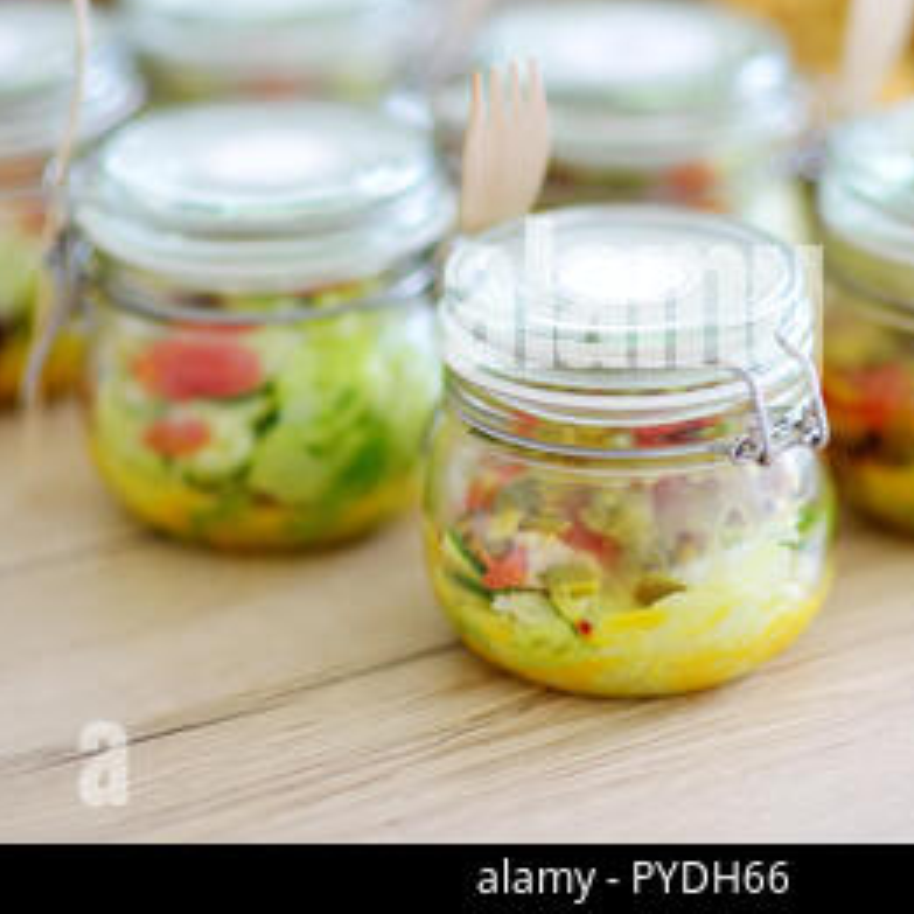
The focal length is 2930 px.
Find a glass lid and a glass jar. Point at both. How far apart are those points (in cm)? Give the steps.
Glass lid: at (264, 194), depth ≈ 70.8 cm
Glass jar: at (628, 449), depth ≈ 65.0 cm
Gap across the image ≈ 10.7 cm
Depth gap = 70.8 - 65.0 = 5.8 cm
Distance = √(gap across the image² + depth gap²) = √(10.7² + 5.8²) = 12.2 cm
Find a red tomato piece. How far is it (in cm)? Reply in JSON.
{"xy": [197, 369], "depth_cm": 70.9}
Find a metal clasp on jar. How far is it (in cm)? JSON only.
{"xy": [786, 425], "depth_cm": 66.5}
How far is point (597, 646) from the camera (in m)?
0.660
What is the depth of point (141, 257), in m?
0.708
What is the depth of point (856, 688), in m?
0.688
